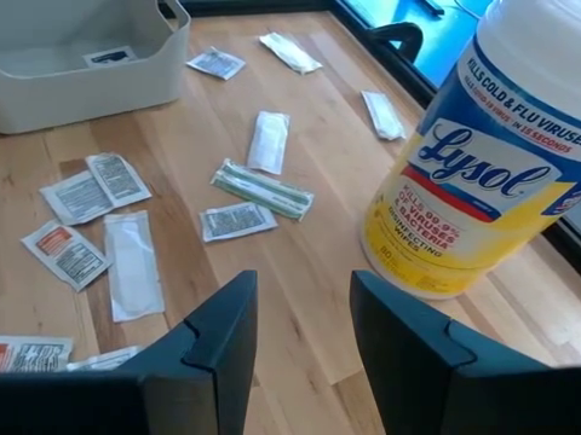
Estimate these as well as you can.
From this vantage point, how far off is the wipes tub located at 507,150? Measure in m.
0.204
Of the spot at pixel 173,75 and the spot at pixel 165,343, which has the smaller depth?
spot at pixel 165,343
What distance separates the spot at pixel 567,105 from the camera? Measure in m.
0.179
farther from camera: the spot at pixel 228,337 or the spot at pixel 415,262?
spot at pixel 415,262
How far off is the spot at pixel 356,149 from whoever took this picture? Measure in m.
0.416
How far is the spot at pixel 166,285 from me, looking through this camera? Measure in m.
0.279
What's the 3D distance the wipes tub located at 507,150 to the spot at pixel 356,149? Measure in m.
0.219
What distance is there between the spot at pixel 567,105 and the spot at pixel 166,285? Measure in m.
0.255
